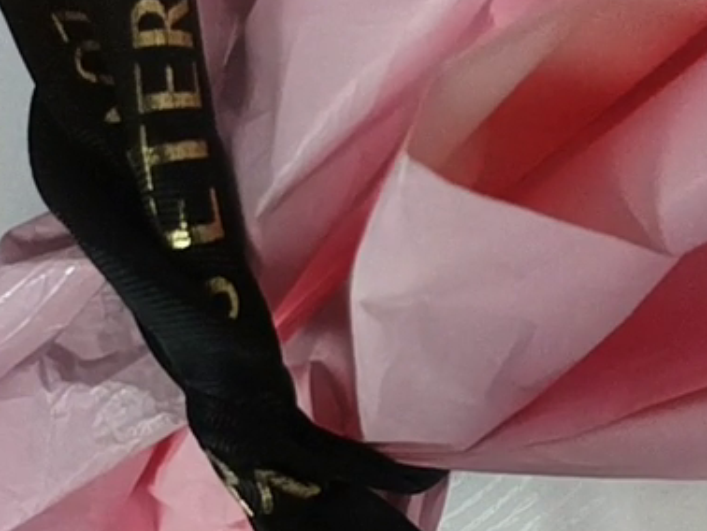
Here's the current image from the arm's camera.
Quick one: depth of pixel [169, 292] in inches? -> 3.2 inches.
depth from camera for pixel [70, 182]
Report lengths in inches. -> 3.3 inches.
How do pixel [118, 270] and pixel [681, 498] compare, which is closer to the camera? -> Pixel [118, 270].
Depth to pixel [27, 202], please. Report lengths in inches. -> 6.9 inches.
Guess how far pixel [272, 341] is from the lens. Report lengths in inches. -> 3.4 inches.
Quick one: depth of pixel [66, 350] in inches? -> 4.3 inches.
